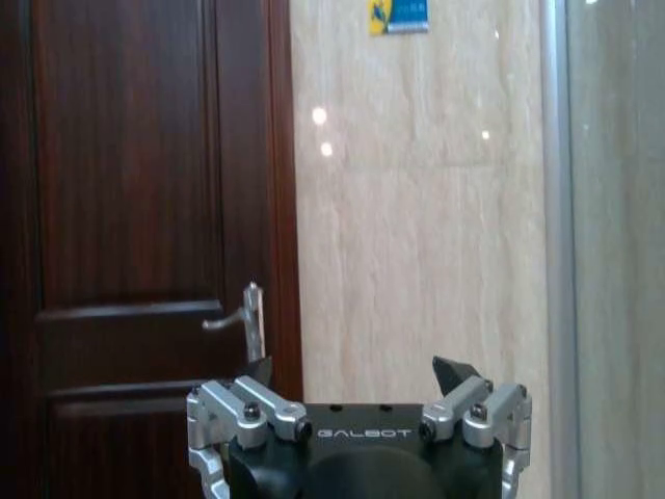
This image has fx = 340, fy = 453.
How far do you reckon the surface at (278,417) is from the surface at (137,276)? Looks like 798mm.
What is the depth value of the surface at (506,82)? 692mm from the camera.
Going by depth from the camera, is the surface at (137,276) the nearer one relative to the surface at (278,417)? no
